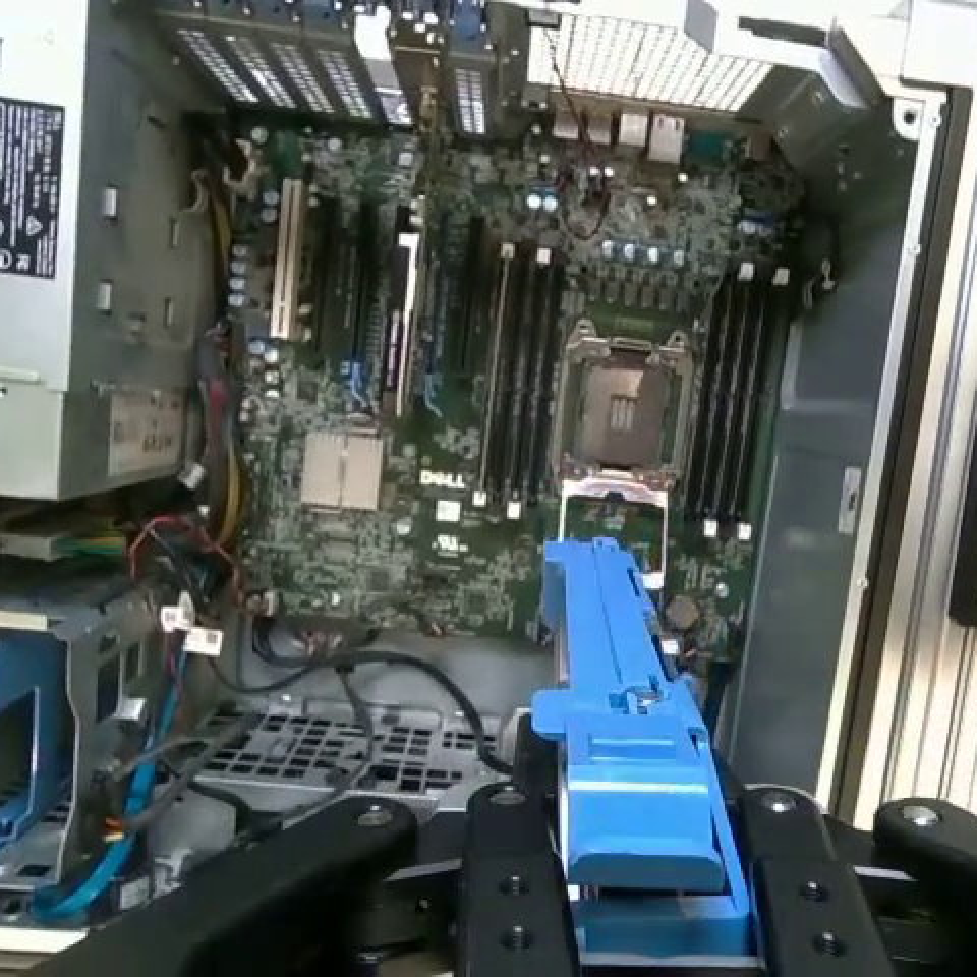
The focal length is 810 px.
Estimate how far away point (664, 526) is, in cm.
47.7
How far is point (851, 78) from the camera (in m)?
0.33
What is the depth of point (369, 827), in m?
0.11
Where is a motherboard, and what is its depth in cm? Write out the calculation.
Position in the image: (515, 347)
Edges: (245, 361), (773, 395)
Span in pixels = sqrt((773 - 245)^2 + (395 - 361)^2) = 529 px
Physical span: about 31.0 cm
Depth = focal length * physical span / span in pixels = 810 * 31.0 / 529 = 47.5 cm
